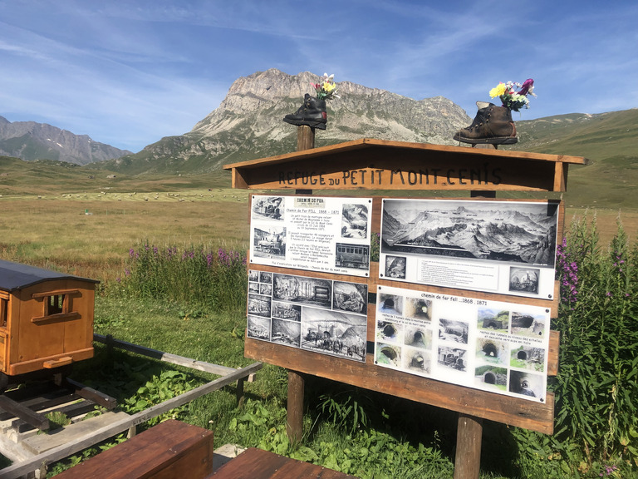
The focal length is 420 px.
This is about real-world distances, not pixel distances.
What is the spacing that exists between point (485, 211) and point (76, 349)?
528cm

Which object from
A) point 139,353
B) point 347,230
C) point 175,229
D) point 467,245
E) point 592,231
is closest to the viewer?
point 467,245

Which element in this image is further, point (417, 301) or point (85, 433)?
point (85, 433)

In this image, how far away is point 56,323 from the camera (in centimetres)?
527

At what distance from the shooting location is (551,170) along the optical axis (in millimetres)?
3311

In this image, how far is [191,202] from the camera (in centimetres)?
6688

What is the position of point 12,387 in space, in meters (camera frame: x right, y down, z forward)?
(-4.55, 2.20, 6.24)

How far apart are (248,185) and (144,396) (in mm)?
3528

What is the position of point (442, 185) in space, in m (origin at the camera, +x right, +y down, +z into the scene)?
(1.10, -0.49, 3.77)

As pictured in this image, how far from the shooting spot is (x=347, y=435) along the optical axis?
195 inches

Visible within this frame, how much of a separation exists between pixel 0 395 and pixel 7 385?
5.0 inches

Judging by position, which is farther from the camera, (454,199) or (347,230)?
(347,230)

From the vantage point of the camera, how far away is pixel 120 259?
19328 millimetres

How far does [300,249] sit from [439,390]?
6.39 ft

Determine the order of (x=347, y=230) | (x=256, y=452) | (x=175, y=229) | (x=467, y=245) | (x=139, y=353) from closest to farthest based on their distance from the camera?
(x=256, y=452)
(x=467, y=245)
(x=347, y=230)
(x=139, y=353)
(x=175, y=229)

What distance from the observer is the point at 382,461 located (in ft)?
14.8

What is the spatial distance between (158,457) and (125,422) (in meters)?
2.75

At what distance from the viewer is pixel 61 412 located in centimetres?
519

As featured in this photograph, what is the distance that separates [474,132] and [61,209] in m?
52.8

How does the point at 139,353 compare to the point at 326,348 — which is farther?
the point at 139,353

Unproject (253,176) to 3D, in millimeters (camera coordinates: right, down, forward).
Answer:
(-789, -758, 5090)

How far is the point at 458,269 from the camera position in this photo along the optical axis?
357 cm

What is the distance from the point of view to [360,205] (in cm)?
414
